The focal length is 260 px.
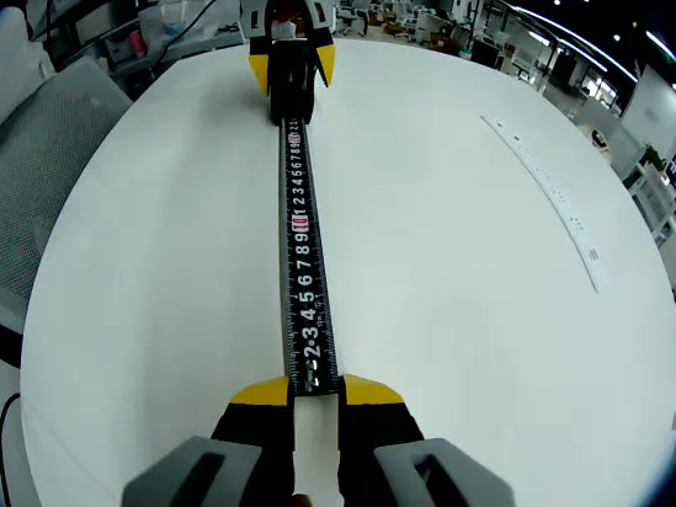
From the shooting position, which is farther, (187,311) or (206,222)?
(206,222)

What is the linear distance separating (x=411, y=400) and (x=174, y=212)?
214 millimetres

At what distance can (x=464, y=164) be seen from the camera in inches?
9.45

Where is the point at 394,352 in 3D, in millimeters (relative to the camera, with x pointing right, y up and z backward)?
(33, -56, -139)

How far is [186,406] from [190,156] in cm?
21.8

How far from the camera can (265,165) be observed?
0.210 m

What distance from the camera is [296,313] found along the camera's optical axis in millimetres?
131

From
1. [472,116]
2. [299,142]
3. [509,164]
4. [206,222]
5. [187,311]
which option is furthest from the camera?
[472,116]

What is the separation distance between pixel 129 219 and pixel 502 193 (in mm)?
352

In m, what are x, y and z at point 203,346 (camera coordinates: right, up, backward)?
(-0.077, -0.054, -0.130)

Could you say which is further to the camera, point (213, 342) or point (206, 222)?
point (206, 222)

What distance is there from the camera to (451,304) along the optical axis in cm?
15.8

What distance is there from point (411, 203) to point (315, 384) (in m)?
0.150

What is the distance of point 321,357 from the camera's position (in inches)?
4.70

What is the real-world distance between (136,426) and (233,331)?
9.5cm

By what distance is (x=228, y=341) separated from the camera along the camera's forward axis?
0.134 m

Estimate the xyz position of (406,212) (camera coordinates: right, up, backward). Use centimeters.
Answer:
(5.3, 3.2, -19.4)

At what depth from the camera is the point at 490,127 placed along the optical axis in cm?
30.6

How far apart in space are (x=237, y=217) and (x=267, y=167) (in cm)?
5.7

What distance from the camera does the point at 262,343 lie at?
0.136 m

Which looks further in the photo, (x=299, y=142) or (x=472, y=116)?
(x=472, y=116)

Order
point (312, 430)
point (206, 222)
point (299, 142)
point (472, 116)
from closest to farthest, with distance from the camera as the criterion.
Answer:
1. point (312, 430)
2. point (206, 222)
3. point (299, 142)
4. point (472, 116)

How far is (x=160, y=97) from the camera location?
0.304m
